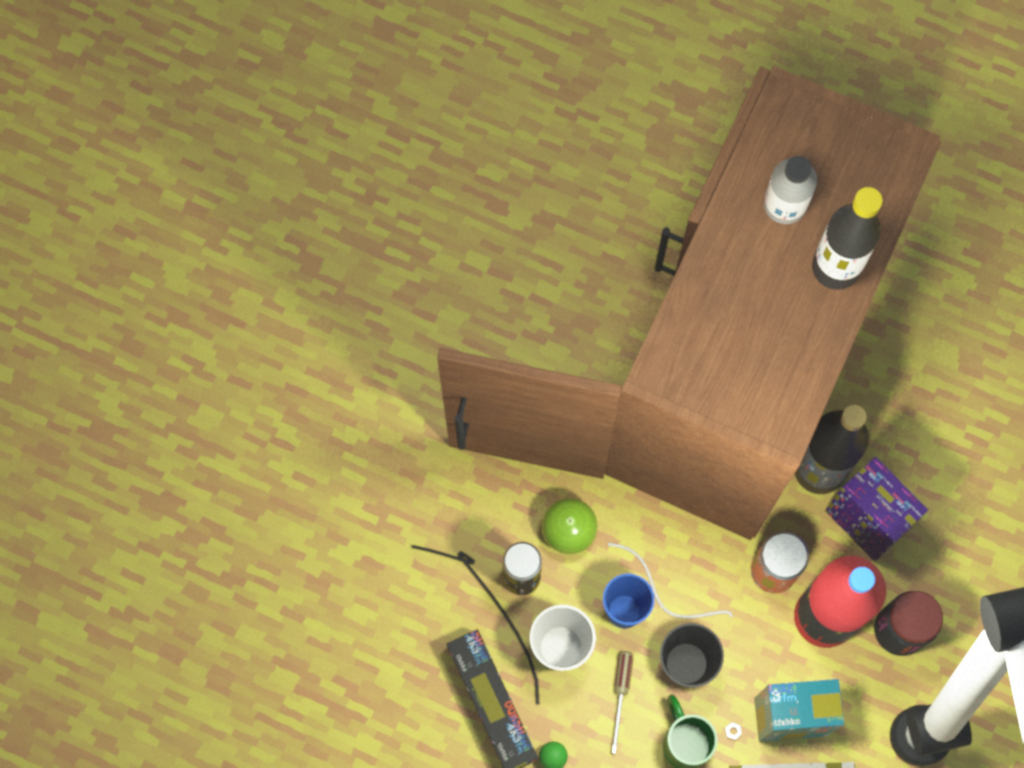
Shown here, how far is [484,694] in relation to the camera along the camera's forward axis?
8.949ft

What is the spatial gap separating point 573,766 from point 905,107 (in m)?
1.095

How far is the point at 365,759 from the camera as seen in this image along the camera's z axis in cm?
274.6

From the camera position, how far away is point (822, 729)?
2635 mm

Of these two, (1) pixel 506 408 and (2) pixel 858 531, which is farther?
(2) pixel 858 531

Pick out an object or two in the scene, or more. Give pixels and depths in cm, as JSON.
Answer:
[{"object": "jar", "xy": [908, 623], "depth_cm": 266.7}, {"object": "cup", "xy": [692, 655], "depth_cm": 277.8}]

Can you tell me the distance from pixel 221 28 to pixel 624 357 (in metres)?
0.795

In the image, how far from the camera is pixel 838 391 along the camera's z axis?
2881 mm

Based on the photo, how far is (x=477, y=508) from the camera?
2837mm

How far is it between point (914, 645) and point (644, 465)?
0.433 meters

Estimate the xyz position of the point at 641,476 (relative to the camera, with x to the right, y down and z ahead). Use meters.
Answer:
(0.179, 0.128, 2.761)

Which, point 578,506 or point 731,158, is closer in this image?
point 731,158

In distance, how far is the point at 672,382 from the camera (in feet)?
7.890

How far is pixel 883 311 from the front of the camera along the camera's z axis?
291.3 cm

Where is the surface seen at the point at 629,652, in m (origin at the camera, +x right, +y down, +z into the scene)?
(0.162, 0.371, 2.766)

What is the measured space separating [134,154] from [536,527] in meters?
0.821

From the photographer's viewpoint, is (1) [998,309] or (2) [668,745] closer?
(2) [668,745]

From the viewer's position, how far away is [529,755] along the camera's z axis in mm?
2706
